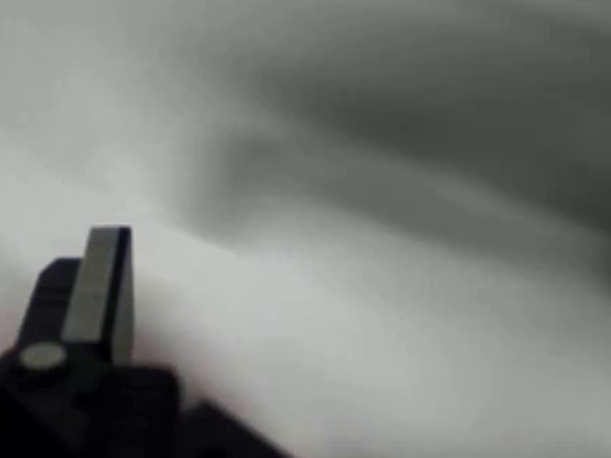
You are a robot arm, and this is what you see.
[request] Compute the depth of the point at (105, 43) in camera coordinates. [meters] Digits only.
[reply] 0.175
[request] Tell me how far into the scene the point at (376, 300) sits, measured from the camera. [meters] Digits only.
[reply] 0.181
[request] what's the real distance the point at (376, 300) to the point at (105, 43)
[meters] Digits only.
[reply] 0.071
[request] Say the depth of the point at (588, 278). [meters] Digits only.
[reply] 0.172
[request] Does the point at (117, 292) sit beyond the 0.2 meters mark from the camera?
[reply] No.
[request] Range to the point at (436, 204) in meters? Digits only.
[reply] 0.173
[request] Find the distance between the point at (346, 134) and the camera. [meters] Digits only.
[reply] 0.172
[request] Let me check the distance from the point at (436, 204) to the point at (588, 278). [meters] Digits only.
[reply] 0.029
